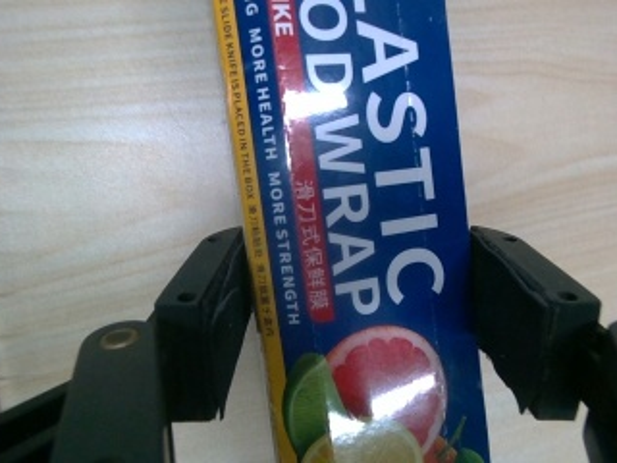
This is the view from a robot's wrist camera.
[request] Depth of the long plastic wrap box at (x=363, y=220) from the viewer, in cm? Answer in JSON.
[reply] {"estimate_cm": 8.6}
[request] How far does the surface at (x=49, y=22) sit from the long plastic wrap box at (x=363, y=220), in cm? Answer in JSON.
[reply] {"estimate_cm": 11.2}
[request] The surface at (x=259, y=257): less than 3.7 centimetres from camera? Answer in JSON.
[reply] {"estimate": false}
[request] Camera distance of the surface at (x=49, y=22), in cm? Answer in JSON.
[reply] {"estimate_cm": 12.3}
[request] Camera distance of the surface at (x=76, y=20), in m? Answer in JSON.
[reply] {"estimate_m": 0.124}
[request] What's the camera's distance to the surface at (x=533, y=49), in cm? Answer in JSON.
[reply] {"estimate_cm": 14.9}
